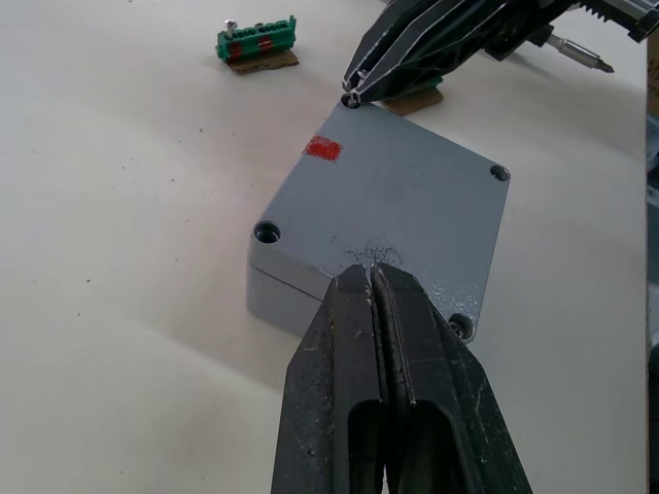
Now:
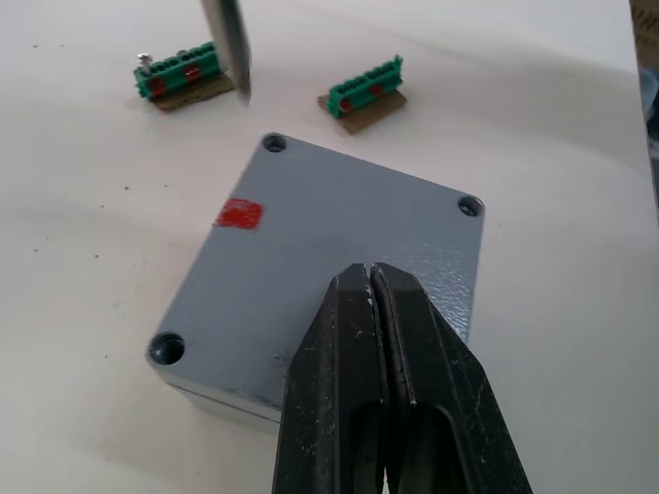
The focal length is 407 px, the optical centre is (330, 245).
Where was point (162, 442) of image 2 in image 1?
[221, 332]
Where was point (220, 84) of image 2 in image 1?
[286, 58]
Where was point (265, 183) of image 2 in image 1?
[343, 130]
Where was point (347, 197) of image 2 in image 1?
[405, 151]
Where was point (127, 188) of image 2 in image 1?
[201, 130]
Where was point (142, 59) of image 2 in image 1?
[228, 24]
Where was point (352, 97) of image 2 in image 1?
[401, 85]
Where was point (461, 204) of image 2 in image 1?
[492, 171]
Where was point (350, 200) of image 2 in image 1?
[408, 153]
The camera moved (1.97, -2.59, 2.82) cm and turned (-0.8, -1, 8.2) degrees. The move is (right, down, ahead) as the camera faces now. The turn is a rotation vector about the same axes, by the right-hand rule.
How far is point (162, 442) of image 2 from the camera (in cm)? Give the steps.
Match in image 1: (221, 332)
Lens distortion: small
With the camera's turn undone = (221, 332) rotated by (0.8, 1, -8.2) degrees = (242, 340)
Parallax in y = 340 - 442 = -102 px
Pixels from centre = 340 - 245 = 95 px
Depth = (focal length * move down - pixels from centre * move ahead) / parallax = (407 * (-2.59) - 95 * 2.82) / (-102) = (-1054.13 - 267.9) / (-102) = -1322.03 / (-102) = 13.0 cm
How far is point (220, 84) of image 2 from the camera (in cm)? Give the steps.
Match in image 1: (286, 58)
Lens distortion: small
With the camera's turn undone = (286, 58) rotated by (0.8, 1, -8.2) degrees = (266, 59)
Parallax in x = 266 - 220 = 46 px
Pixels from centre = 266 - 330 = -64 px
Depth = (focal length * move right - pixels from centre * move ahead) / parallax = (407 * 1.97 - (-64) * 2.82) / 46 = (801.79 - (-180.48)) / 46 = 982.27 / 46 = 21.4 cm
